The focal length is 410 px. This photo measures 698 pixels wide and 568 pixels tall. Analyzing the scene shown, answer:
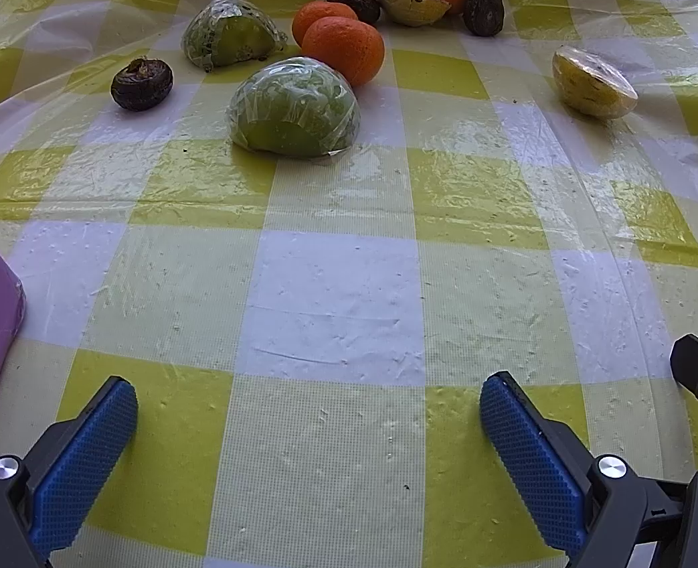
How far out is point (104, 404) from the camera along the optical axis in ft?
0.292

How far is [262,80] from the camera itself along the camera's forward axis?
0.156 metres

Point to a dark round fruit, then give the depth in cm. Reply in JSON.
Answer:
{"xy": [142, 83], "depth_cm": 18.1}

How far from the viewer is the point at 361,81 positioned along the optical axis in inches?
7.72

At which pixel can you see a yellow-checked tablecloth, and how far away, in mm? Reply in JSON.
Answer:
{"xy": [334, 290], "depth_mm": 138}

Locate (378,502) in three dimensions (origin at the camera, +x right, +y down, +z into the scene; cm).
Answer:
(0.9, 5.9, 10.1)

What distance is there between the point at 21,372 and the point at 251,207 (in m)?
0.109

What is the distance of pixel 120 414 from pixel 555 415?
0.130 meters

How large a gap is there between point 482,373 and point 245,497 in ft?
0.262

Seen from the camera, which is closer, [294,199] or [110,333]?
[110,333]

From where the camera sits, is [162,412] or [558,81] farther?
[558,81]

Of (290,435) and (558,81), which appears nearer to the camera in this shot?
(290,435)

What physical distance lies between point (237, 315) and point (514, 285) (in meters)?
0.099

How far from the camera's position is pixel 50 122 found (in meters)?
0.190

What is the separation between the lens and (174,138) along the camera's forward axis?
7.11 inches

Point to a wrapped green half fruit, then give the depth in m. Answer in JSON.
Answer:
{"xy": [294, 108], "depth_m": 0.155}

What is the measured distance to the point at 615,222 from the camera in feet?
0.555

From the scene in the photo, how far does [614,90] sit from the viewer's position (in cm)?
19.3

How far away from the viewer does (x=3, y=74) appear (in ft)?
0.614

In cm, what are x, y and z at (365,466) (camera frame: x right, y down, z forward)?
(0.5, 5.1, 10.7)
